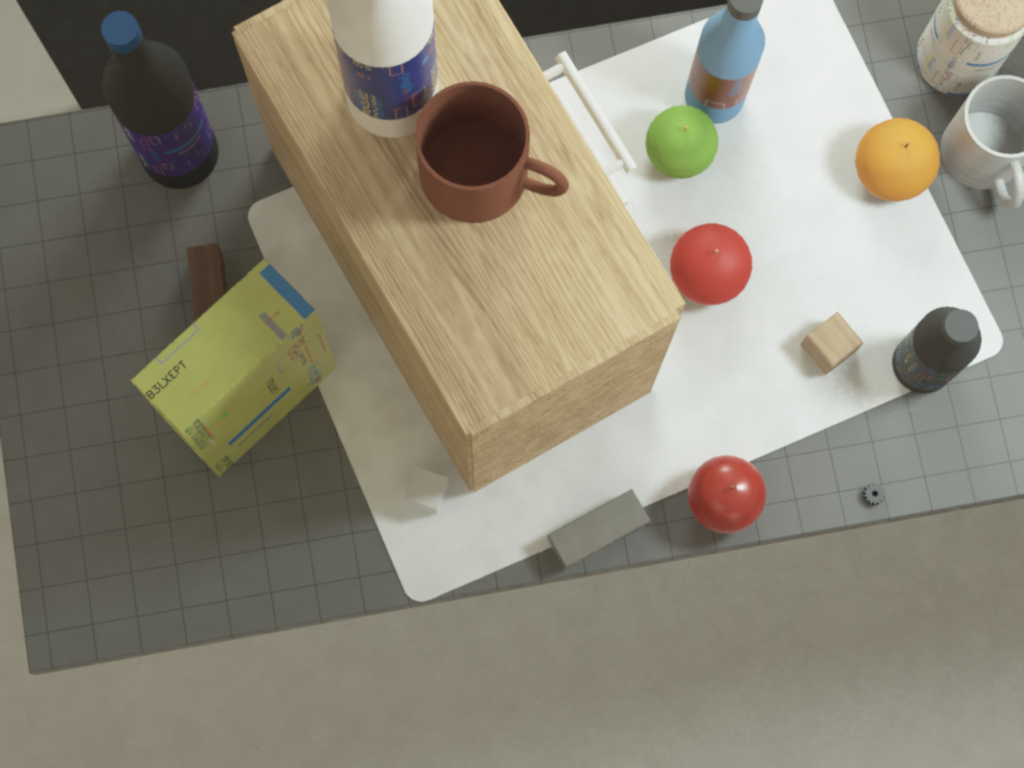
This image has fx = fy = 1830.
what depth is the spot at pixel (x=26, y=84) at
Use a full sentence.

The camera is separated from the spot at pixel (x=26, y=84) by 2.7 metres.

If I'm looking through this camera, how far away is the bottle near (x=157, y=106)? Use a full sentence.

Seen from the camera, the bottle near (x=157, y=106) lies at a depth of 1.6 metres.

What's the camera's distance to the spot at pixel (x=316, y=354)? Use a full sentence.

The spot at pixel (x=316, y=354) lies at roughly 1.7 metres from the camera.

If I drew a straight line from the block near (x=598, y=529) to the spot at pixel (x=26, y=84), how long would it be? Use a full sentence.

The direct distance between the block near (x=598, y=529) and the spot at pixel (x=26, y=84) works out to 1.4 metres.

